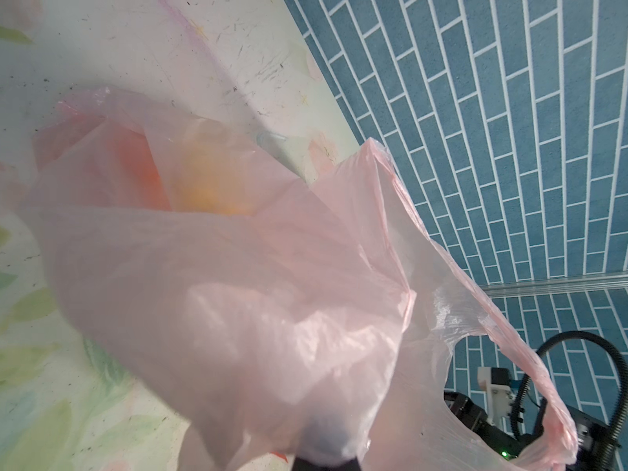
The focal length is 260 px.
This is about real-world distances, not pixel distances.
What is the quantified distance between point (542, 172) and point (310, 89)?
0.551m

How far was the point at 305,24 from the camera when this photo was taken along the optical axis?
1.838ft

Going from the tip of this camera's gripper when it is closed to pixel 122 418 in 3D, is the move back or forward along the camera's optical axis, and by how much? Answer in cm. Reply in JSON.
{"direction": "forward", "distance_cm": 11.2}

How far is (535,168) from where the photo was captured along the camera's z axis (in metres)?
0.598

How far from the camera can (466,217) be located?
74.8 centimetres

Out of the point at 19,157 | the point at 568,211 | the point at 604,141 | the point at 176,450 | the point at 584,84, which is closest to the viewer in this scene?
the point at 19,157

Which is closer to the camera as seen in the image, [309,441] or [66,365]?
[309,441]

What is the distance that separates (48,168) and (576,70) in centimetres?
74.0

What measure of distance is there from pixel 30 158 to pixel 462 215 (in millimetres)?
832

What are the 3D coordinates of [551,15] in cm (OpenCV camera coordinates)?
(38.1, -32.5, 43.9)

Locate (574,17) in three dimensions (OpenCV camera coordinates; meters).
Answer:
(0.410, -0.319, 0.431)

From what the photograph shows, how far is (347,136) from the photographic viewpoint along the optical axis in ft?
2.018

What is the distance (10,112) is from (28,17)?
0.077 metres

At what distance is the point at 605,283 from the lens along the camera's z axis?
2.400 feet

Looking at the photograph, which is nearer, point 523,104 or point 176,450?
point 176,450

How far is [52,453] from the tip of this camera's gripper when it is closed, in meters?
0.209

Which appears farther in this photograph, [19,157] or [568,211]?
[568,211]

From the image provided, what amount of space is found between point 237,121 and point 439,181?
544mm

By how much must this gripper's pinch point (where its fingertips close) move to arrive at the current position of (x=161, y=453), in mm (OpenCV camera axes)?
(-132, 115, 125)

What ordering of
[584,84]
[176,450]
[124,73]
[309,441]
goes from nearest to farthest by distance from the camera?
1. [309,441]
2. [176,450]
3. [124,73]
4. [584,84]

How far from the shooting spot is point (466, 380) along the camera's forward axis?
2.581 ft

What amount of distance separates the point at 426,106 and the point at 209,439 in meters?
0.656

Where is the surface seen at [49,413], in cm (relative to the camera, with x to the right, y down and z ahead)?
(-17.8, 11.1, 17.4)

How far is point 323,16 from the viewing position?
1.781ft

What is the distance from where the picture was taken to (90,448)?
0.602ft

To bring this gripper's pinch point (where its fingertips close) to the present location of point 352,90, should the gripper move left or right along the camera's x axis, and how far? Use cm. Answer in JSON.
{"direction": "right", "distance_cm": 8.4}

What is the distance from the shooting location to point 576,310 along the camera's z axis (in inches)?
29.16
